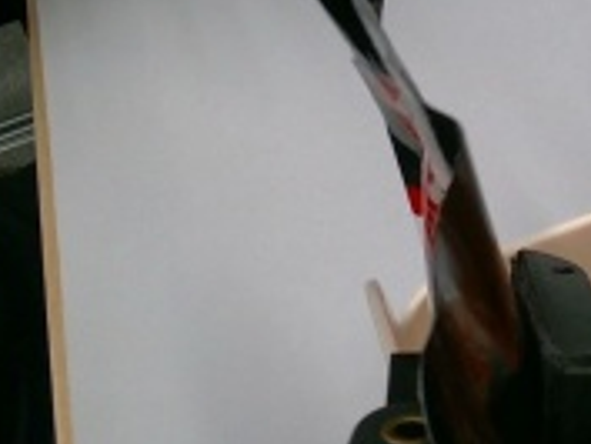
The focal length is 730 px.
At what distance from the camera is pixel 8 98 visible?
66.29 inches

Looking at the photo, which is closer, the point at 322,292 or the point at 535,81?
the point at 322,292

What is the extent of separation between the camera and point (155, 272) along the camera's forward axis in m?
0.316

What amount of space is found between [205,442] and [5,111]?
5.017 feet

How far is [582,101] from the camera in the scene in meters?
0.302

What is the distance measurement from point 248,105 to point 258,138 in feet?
0.085

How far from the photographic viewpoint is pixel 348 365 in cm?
25.8

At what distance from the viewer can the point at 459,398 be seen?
7.2cm

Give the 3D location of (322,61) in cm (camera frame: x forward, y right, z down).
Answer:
(37.0, 1.5, -7.9)

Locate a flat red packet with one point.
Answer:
[415,161]

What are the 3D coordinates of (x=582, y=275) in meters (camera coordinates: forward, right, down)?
(0.098, 0.041, 0.007)

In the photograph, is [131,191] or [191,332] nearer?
[191,332]

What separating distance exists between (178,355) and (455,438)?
22.5cm

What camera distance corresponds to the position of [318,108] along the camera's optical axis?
1.142 feet

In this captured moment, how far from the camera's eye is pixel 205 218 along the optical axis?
12.84 inches

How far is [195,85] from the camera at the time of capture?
387 mm

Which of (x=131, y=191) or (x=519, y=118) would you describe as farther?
(x=131, y=191)

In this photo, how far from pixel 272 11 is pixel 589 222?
0.257m
